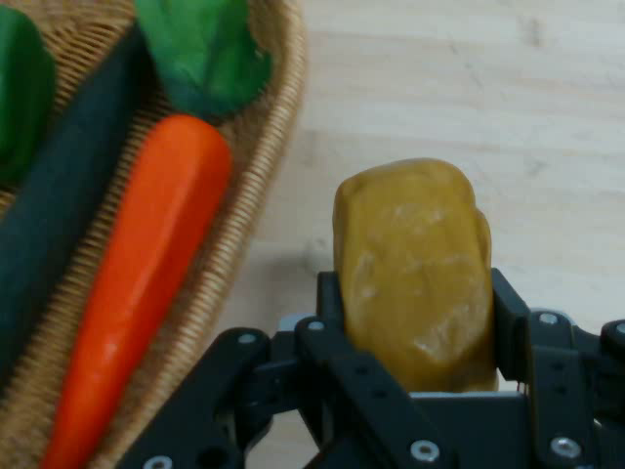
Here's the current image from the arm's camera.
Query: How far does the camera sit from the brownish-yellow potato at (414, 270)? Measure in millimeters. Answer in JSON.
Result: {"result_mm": 169}
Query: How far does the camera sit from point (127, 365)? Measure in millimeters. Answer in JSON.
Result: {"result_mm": 257}
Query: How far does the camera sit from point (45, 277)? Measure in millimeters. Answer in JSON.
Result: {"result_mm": 274}
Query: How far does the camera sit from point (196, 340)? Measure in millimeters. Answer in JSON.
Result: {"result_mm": 227}
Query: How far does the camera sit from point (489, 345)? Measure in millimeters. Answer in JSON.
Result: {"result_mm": 164}
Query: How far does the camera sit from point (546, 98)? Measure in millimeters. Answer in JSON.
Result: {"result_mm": 367}
